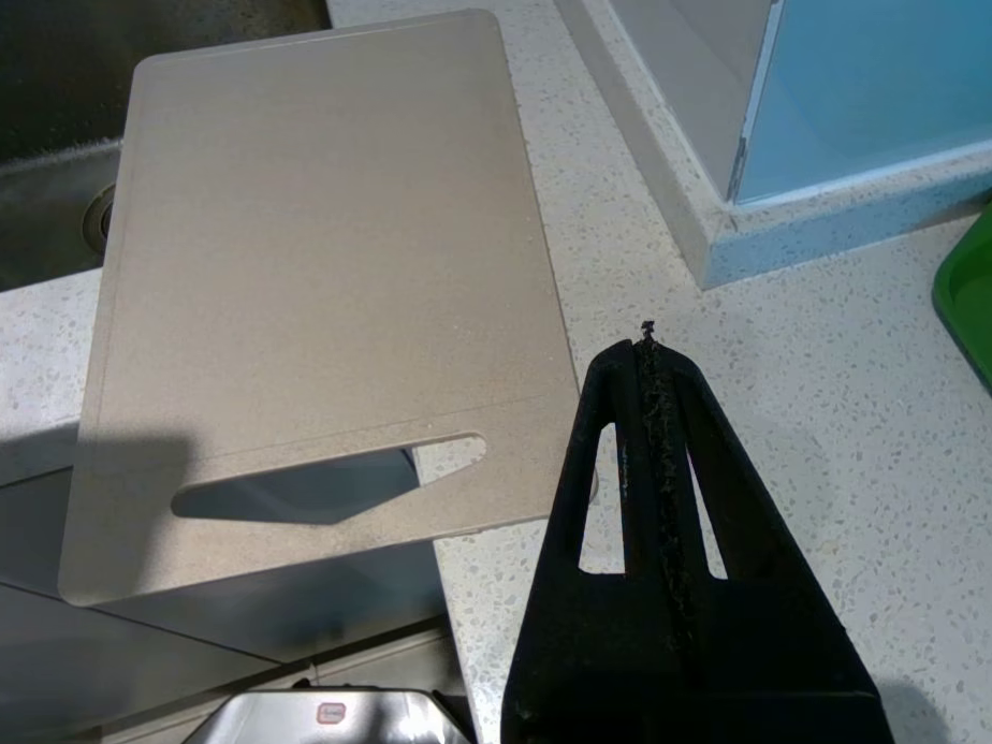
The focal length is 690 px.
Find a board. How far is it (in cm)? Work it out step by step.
Location: (316, 290)
Opposite edges: (92, 337), (548, 254)
Size in the image = sqrt((548 - 92)^2 + (337 - 254)^2) = 463 px
Physical size ≈ 25.7 cm
Depth = focal length * physical size / size in the image = 690 * 25.7 / 463 = 38.3 cm
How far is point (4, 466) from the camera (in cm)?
36.3
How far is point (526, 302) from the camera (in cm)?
38.0
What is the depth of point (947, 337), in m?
0.364
